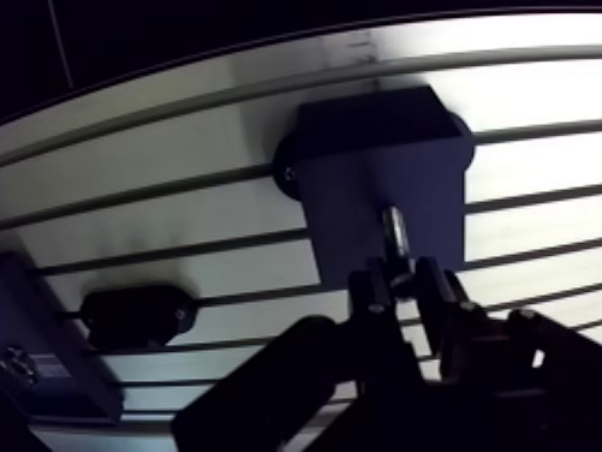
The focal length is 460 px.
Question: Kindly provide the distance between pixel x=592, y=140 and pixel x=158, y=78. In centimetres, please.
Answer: Approx. 27.2 centimetres

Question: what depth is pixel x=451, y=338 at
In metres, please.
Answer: Approx. 0.129 metres

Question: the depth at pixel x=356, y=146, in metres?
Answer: Approx. 0.195 metres

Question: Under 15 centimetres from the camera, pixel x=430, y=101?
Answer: No

